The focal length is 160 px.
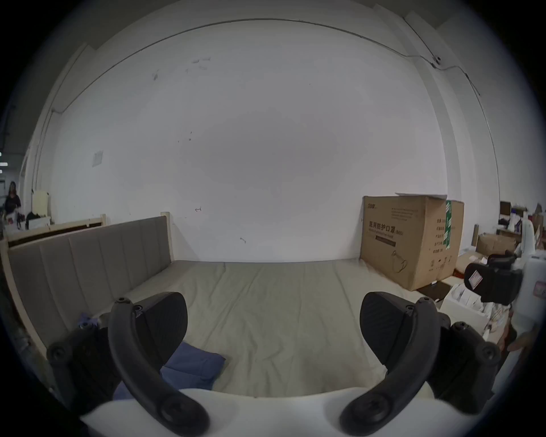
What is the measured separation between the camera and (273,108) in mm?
1040

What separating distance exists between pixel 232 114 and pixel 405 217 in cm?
134.2

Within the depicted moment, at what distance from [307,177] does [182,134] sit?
40.48 inches

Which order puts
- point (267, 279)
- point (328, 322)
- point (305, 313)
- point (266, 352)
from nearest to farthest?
point (266, 352)
point (328, 322)
point (305, 313)
point (267, 279)

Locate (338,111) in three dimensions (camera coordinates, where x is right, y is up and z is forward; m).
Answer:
(0.525, 0.867, 1.054)

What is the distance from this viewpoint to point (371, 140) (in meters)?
1.090

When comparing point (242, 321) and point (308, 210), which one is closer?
point (242, 321)

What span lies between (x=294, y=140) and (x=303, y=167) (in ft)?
0.699

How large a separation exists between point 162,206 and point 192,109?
82.2cm

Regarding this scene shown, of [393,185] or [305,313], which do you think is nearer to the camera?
[305,313]

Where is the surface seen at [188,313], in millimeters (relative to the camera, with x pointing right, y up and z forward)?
(-339, -379, 521)

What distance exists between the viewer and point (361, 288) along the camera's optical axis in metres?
0.716

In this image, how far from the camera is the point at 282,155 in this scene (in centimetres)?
108.6

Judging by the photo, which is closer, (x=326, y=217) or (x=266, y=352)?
(x=266, y=352)

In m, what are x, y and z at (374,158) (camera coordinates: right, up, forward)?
(0.838, 0.502, 1.109)

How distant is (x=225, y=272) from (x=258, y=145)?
2.907ft

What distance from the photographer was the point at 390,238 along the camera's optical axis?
32.69 inches

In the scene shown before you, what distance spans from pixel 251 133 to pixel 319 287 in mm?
1087

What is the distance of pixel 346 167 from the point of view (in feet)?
3.649

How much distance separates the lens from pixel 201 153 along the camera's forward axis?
1058mm

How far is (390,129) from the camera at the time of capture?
3.533ft

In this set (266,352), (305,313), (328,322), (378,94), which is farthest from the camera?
(378,94)

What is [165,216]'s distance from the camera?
103.3cm
